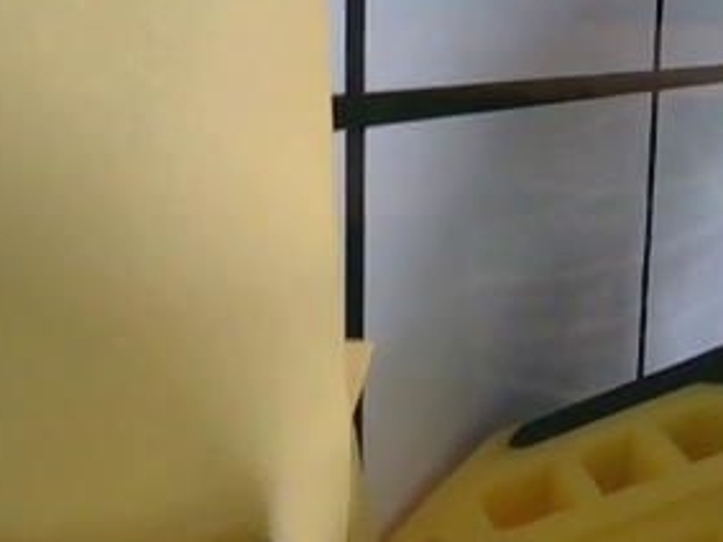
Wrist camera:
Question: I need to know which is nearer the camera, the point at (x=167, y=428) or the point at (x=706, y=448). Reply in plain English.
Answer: The point at (x=167, y=428), by the look of it.

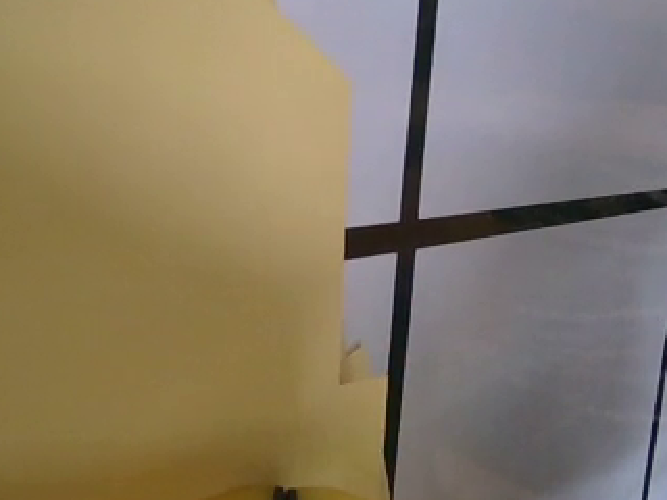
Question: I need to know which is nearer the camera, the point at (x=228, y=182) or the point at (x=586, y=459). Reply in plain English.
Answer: The point at (x=228, y=182), by the look of it.

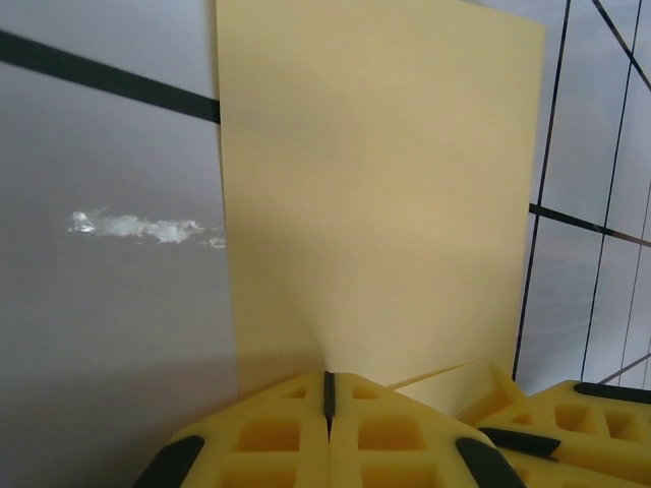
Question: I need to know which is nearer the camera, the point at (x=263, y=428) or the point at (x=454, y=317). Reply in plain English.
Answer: The point at (x=263, y=428), by the look of it.

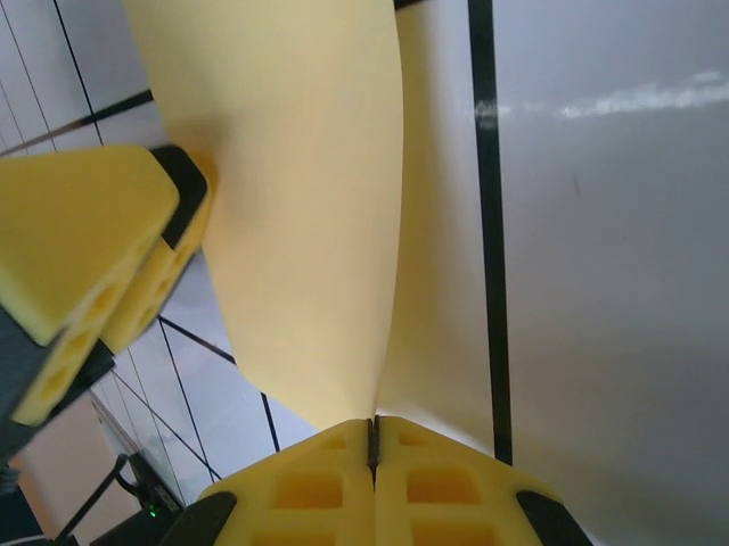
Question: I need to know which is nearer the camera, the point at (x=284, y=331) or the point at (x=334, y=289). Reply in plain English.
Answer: The point at (x=334, y=289), by the look of it.

